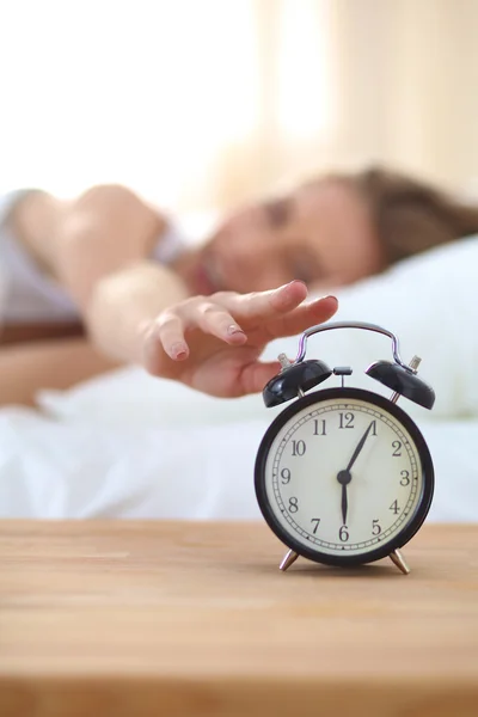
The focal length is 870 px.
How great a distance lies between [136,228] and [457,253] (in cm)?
77

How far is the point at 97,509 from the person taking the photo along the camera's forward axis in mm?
1004

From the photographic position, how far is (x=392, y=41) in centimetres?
348

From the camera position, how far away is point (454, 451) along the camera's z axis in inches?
40.1

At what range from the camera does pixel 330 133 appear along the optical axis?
3.49m

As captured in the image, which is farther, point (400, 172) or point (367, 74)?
point (367, 74)

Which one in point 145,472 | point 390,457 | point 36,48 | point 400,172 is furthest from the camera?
point 36,48

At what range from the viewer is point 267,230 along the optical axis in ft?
5.91

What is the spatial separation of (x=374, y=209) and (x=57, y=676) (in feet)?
4.94

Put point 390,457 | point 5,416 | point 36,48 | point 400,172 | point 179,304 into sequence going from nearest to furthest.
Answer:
point 390,457 < point 179,304 < point 5,416 < point 400,172 < point 36,48

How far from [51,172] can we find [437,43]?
160 cm

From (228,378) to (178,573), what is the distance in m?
0.21

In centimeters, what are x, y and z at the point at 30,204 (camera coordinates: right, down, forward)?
(-49, -36, 205)

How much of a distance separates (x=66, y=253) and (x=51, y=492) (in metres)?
0.83

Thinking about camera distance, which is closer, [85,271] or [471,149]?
[85,271]

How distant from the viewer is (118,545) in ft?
2.56

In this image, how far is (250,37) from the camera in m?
3.44

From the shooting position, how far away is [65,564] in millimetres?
704

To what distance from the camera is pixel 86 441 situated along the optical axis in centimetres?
116

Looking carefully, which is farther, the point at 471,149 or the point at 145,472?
the point at 471,149

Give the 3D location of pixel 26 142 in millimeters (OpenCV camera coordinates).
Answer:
(-800, -814, 3301)

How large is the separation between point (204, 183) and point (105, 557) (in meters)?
2.88

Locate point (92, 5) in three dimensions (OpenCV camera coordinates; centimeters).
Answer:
(-56, -134, 333)
